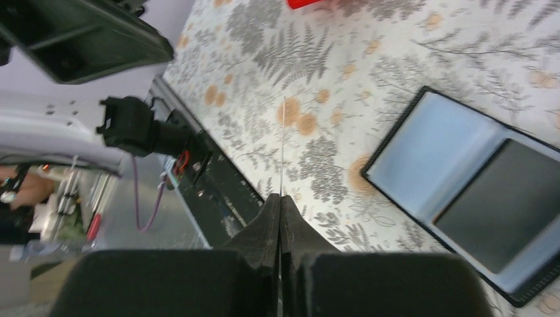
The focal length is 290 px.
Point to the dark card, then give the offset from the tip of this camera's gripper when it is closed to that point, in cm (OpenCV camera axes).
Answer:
(502, 208), offset (15.9, 1.5, 5.4)

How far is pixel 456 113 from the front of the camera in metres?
0.233

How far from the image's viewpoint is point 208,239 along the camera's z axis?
0.451 meters

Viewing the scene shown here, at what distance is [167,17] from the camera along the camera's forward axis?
27.28 inches

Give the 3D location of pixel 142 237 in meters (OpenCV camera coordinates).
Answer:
(-0.310, 0.167, 0.627)

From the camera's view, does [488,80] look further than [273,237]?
Yes

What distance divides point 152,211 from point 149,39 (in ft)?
1.829

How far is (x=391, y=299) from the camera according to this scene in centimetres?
3.0

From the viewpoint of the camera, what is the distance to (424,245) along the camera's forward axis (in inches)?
9.61

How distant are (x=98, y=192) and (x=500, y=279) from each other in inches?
40.87

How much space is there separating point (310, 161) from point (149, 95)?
0.588 metres

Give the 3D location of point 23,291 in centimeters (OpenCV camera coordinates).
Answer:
(-168.1, 84.1, 183.5)

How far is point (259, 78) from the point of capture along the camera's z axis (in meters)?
0.443

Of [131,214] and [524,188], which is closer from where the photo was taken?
[524,188]

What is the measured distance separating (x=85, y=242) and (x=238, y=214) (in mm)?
674

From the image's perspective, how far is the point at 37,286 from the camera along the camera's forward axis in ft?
6.200

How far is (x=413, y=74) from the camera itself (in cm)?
27.7

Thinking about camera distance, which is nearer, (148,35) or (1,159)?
(148,35)
